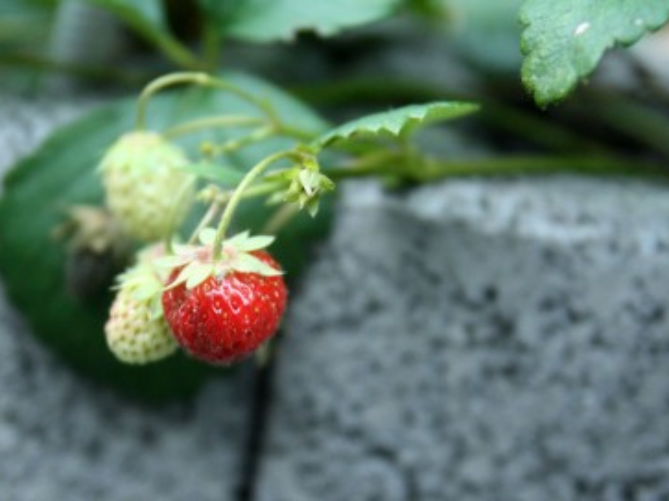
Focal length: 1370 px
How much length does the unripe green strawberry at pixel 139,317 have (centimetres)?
1.3
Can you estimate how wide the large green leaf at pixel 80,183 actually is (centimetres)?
4.5
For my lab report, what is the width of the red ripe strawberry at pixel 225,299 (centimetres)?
1.5
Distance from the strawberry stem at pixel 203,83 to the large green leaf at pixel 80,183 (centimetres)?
2.3
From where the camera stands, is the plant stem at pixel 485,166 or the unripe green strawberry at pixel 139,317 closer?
unripe green strawberry
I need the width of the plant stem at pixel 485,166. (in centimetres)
0.2
